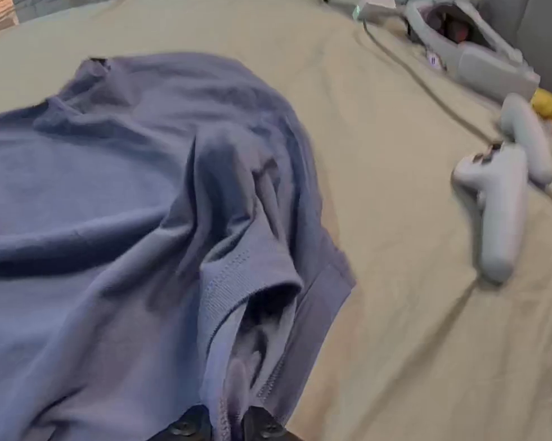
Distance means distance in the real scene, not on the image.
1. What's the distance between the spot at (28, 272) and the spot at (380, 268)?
8.2 inches
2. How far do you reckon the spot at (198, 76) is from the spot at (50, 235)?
7.8 inches
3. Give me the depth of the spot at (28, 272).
5.8 inches
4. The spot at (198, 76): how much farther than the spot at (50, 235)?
4.9 inches
